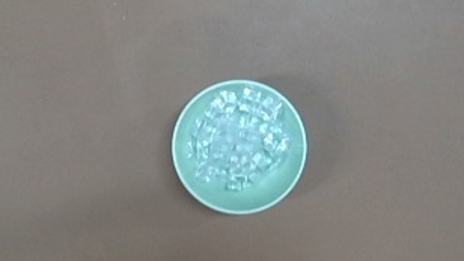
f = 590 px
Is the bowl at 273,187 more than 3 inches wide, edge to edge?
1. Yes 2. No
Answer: 1.
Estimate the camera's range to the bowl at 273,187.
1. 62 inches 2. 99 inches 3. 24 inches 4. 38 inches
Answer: 3.
